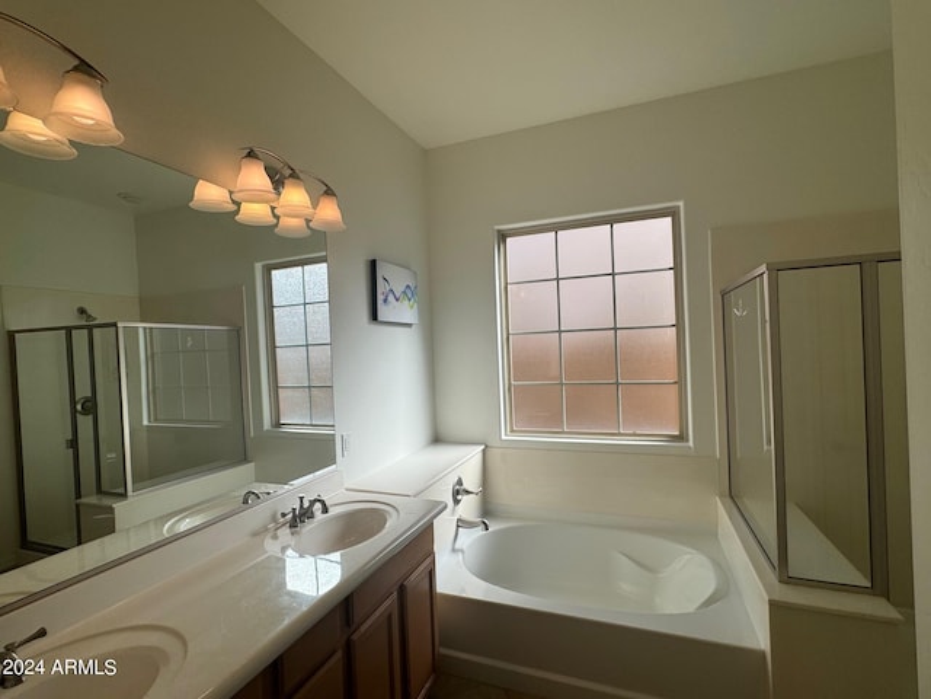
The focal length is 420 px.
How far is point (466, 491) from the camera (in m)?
2.373
